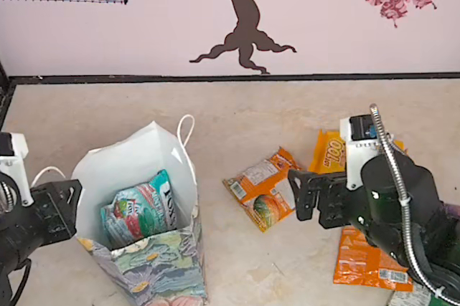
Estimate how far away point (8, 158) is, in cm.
60.6
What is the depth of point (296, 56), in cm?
124.5
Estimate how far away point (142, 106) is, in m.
1.18
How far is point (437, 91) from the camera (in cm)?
122.0
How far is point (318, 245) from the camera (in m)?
0.96
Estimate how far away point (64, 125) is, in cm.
114.0
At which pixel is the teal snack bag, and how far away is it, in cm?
(149, 211), 88.9 cm
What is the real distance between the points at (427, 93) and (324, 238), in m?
0.47
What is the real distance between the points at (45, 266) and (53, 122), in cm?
34.4
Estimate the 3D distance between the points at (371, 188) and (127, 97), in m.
0.77
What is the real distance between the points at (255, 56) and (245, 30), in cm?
7.9
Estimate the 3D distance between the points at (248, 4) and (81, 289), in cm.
67.1
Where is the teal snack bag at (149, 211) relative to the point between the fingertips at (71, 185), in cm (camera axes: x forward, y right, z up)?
18.1, 7.9, -6.6
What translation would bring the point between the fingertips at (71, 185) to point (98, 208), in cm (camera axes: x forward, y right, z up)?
12.5, 0.6, -5.2
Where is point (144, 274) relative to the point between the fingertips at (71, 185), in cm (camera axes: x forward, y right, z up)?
3.8, 9.3, -13.3
